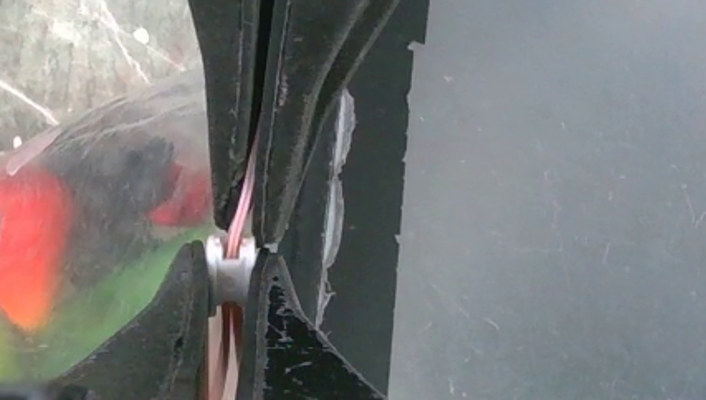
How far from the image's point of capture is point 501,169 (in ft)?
1.802

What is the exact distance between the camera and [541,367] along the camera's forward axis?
0.534m

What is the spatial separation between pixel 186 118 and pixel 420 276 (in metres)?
0.194

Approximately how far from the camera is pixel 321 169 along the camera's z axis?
487 mm

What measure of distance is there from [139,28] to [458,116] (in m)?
0.240

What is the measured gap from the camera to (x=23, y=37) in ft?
1.390

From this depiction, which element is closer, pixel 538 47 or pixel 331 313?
pixel 331 313

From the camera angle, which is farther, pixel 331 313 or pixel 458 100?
pixel 458 100

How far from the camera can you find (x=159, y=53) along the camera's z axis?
45.8 cm

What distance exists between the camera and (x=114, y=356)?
0.284ft

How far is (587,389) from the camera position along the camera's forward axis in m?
0.547

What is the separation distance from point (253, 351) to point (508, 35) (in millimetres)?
522

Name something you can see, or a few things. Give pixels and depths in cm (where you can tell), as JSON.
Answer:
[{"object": "red fruit", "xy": [17, 248]}, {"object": "zipper", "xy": [242, 214], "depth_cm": 13.6}]

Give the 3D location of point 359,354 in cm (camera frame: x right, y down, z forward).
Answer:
(0.3, 10.1, 47.5)

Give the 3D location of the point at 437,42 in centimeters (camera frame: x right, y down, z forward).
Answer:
(6.2, -11.9, 54.4)

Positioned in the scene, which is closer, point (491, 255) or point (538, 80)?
point (491, 255)

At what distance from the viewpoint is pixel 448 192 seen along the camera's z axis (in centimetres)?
52.7

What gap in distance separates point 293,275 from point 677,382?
323 mm
